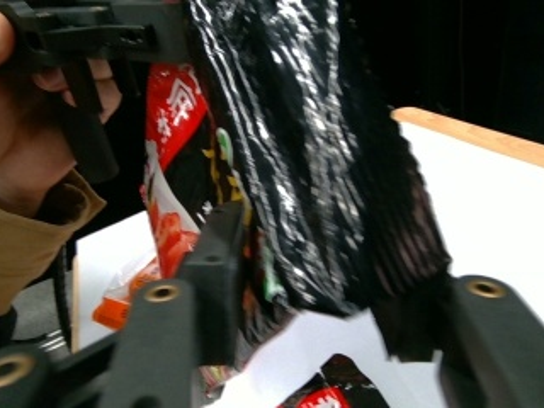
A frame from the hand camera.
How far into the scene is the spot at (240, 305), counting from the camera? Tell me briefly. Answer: 3 inches.
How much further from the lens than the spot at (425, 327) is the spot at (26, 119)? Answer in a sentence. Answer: The spot at (26, 119) is farther by 6 inches.
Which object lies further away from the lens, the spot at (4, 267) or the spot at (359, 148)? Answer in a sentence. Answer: That's the spot at (4, 267).
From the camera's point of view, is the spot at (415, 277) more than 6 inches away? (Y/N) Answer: N.
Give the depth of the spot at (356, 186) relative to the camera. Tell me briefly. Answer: Approximately 3 inches.
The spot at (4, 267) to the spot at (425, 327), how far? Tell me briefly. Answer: 12 inches
